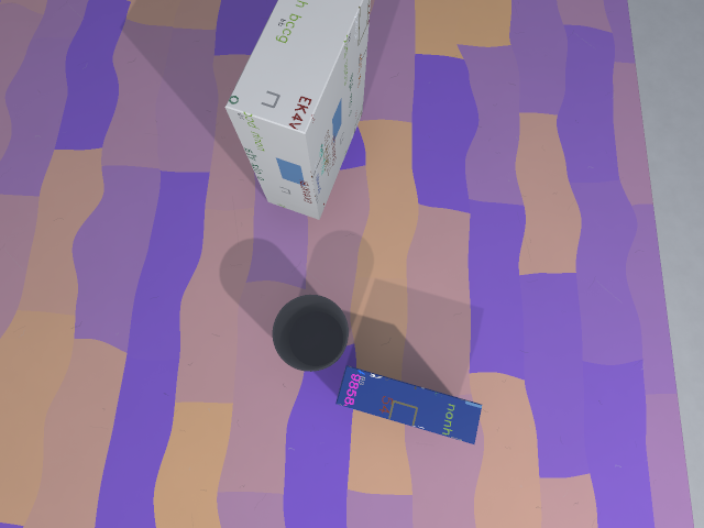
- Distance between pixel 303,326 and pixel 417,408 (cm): 13.2
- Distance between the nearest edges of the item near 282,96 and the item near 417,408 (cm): 13.9
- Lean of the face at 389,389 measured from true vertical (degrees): 90
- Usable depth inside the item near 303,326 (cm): 6.7
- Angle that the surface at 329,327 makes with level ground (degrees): 0
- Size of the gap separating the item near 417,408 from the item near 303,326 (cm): 0.7
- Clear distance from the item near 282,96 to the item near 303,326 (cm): 8.5
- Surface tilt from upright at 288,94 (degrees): 90
